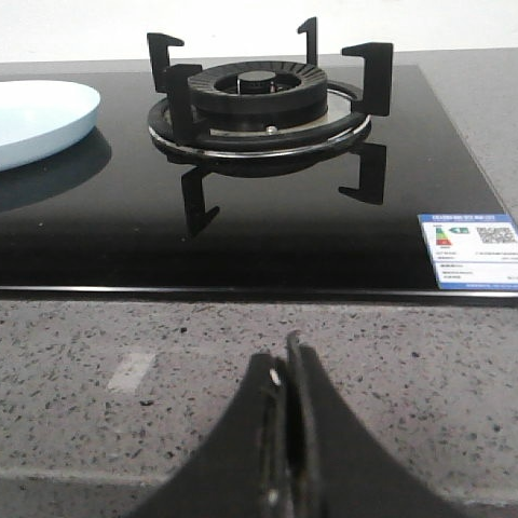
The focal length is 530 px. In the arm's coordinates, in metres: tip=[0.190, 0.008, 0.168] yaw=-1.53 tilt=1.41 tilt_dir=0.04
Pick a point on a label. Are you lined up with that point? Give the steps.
Label: at (485, 253)
Spot straight below the gripper: below the picture
Offset right in the picture ~ 0.090 m
Offset up in the picture ~ 0.125 m
Picture right, in the arm's axes = (cos(yaw), sin(yaw)) = (cos(-1.53), sin(-1.53)) = (0.041, -0.999)
Picture up, in the arm's axes = (-sin(yaw), cos(yaw)) = (0.999, 0.041)
Move = offset right * picture right + offset up * picture up = 0.090 * (0.041, -0.999) + 0.125 * (0.999, 0.041) = (0.129, -0.085) m
Goal = tip + move = (0.190, 0.008) + (0.129, -0.085) = (0.319, -0.077) m
Length of the move = sqrt(0.129**2 + (-0.085)**2) = 0.154 m
Lined up (within 0.02 m)? 0.154 >= 0.02, so no
